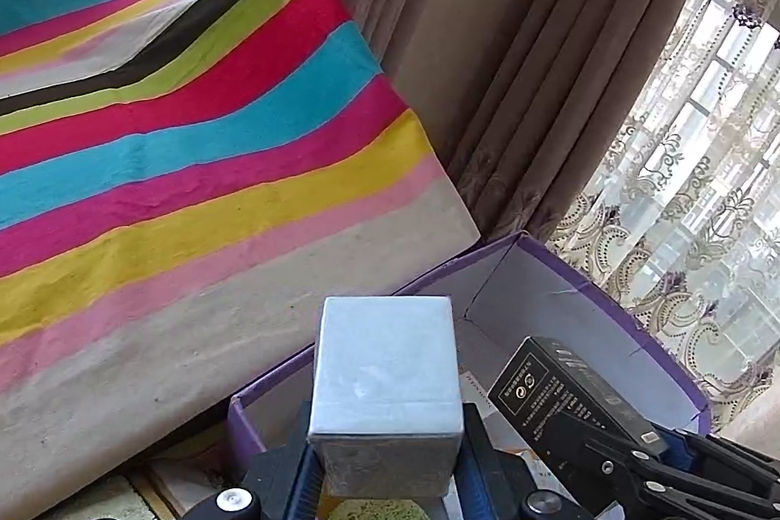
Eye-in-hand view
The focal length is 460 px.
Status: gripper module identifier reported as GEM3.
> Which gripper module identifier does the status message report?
The reported gripper module identifier is GEM3.
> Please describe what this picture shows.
A gripper holds a pale box-shaped object above an open purple-edged box containing a black printed package, with a multicoloured striped cloth on the left and curtains by a window behind.
> Tell me how wide the pale grey box at 386,376 is. Report lengths in centimeters.
3.2
> How far does the pale grey box at 386,376 extend at its longest, in centimeters?
5.3
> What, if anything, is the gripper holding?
A pale grey, box-shaped object
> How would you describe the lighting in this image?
The scene is lit by daylight, with the window area appearing the brightest.
